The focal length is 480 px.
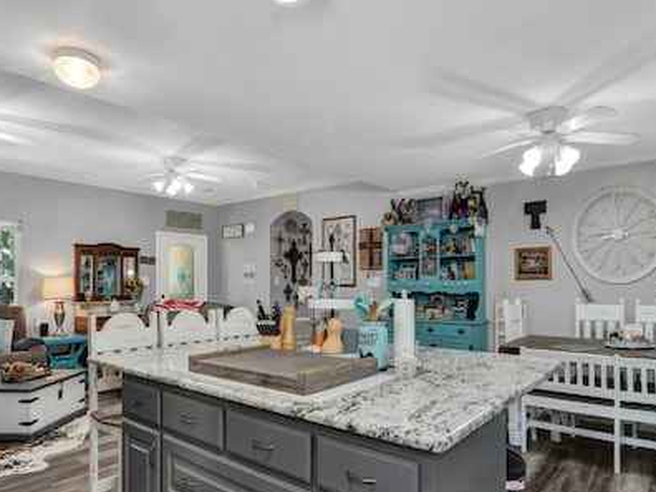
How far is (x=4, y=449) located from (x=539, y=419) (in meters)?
4.15

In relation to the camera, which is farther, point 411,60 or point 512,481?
point 411,60

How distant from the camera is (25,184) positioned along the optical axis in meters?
5.80

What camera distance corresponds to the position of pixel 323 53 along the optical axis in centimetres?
239

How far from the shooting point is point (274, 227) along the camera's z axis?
7158 millimetres

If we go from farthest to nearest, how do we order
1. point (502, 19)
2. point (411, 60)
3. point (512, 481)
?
point (411, 60) > point (502, 19) > point (512, 481)

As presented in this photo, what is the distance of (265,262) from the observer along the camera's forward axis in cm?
705

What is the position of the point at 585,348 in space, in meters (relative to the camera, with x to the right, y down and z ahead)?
(1.78, 0.71, 3.23)

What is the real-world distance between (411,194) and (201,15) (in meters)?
3.92

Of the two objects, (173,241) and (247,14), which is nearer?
(247,14)

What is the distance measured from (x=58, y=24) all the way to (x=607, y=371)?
12.4 ft

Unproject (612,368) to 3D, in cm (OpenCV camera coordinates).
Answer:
(203, 88, 332)

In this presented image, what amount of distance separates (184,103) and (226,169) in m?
2.34

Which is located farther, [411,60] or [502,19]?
[411,60]

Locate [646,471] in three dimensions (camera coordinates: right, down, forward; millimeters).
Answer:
(2085, 1472, 3020)

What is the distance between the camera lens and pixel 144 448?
1966 mm

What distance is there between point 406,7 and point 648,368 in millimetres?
2581

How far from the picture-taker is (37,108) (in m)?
3.62

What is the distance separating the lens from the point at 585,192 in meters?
4.42

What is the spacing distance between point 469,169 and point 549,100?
71.6 inches

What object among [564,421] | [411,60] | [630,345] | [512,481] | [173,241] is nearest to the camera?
[512,481]

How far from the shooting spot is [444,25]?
81.7 inches

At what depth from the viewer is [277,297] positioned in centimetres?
723
